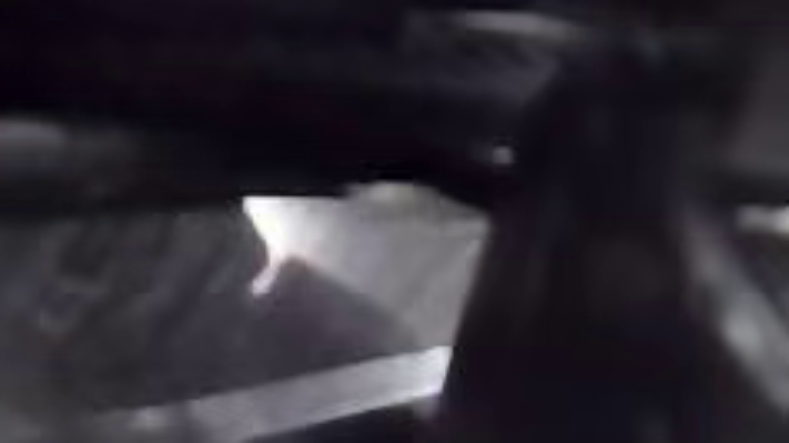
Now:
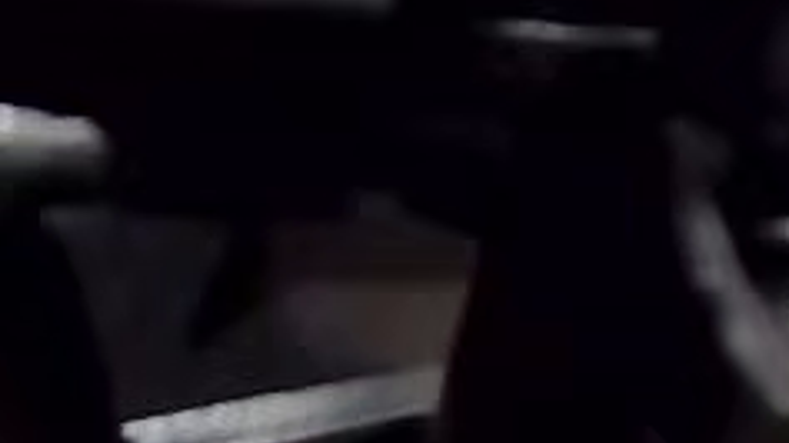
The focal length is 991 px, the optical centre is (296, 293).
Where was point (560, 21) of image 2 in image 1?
on the gripper
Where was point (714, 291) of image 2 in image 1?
on the gripper
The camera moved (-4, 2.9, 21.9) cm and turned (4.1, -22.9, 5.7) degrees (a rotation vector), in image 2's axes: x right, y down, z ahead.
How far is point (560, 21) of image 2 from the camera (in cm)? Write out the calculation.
Match in image 1: it moves with the camera, so can't triangulate
Depth ≈ 5.6 cm
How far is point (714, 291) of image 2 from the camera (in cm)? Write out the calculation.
Match in image 1: it moves with the camera, so can't triangulate
Depth ≈ 4.6 cm
